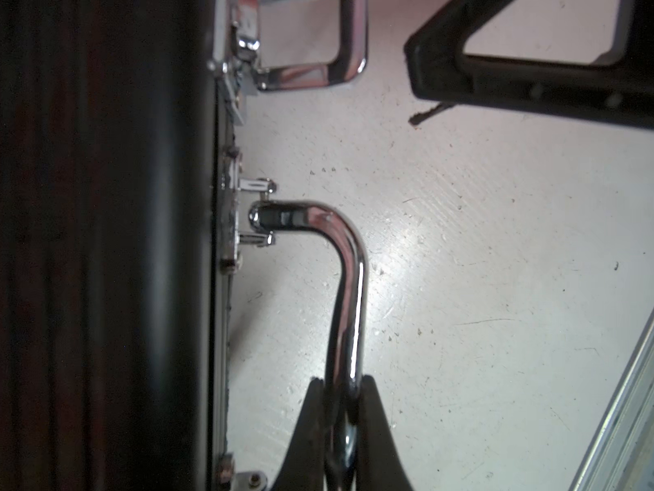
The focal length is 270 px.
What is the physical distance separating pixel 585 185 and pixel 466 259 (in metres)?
0.121

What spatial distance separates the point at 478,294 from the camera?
0.180m

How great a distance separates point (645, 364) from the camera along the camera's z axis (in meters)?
0.256

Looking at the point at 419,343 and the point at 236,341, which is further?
the point at 419,343

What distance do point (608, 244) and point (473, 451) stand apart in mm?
188

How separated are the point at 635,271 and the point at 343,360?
306 millimetres

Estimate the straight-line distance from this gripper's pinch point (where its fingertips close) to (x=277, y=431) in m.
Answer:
0.070

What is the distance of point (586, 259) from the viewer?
21.3cm

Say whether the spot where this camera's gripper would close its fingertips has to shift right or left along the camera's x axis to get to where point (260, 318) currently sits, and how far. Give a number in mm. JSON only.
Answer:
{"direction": "left", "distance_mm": 34}

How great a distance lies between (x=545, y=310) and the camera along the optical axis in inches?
8.00

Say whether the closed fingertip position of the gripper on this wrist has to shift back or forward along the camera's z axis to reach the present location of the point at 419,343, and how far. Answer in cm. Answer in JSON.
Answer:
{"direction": "forward", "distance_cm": 7.3}

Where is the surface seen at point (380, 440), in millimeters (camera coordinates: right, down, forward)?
(12, 40, 61)

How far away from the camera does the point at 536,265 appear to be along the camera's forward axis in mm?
195

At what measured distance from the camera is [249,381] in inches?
5.42

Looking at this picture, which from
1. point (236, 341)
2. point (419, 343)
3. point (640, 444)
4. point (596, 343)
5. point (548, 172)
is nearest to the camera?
point (236, 341)

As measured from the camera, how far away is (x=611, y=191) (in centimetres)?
21.4

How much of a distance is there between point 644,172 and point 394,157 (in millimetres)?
242

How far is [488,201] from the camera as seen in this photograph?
6.87 inches

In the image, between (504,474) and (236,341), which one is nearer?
(236,341)

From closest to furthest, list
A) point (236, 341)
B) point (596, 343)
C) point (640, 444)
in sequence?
1. point (236, 341)
2. point (596, 343)
3. point (640, 444)

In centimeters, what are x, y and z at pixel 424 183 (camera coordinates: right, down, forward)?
(5.7, -3.3, 15.8)

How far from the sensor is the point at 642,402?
260mm

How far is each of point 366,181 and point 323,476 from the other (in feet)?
0.388

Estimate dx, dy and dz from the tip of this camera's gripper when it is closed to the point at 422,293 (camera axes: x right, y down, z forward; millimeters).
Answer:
(57, -22, 70)

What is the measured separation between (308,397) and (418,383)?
0.372 feet

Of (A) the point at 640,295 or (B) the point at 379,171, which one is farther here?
(A) the point at 640,295

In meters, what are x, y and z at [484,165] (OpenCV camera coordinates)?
(0.099, -0.047, 0.171)
